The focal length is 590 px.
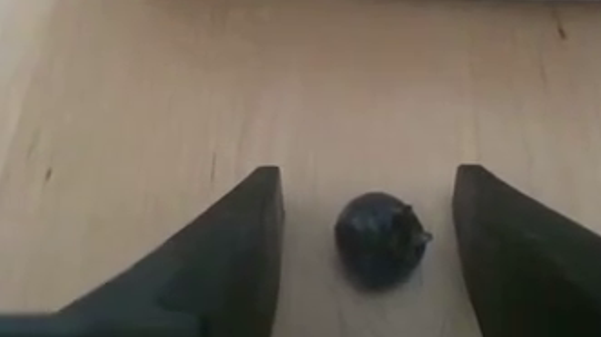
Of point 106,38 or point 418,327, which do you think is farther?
point 106,38

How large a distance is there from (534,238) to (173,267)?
0.05 meters

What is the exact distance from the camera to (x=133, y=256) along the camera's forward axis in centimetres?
11.7

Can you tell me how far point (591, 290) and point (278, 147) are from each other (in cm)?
7.0

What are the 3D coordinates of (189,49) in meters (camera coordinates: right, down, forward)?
(-0.025, -0.027, 0.131)

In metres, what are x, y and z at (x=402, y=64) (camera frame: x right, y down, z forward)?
(0.022, -0.023, 0.127)

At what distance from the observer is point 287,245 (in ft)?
0.38

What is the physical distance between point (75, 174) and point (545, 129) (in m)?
0.10

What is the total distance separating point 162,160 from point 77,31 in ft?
0.13

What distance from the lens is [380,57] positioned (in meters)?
0.13

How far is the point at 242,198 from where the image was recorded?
0.10 meters

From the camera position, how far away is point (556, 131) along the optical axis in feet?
0.39

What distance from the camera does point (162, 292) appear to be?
6.8cm

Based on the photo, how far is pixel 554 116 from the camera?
121mm

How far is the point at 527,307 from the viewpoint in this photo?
8.0cm

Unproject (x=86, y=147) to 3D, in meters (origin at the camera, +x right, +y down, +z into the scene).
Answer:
(-0.045, -0.005, 0.125)

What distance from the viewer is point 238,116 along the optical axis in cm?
12.5

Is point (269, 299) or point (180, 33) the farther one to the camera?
point (180, 33)

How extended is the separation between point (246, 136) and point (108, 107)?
0.03 meters
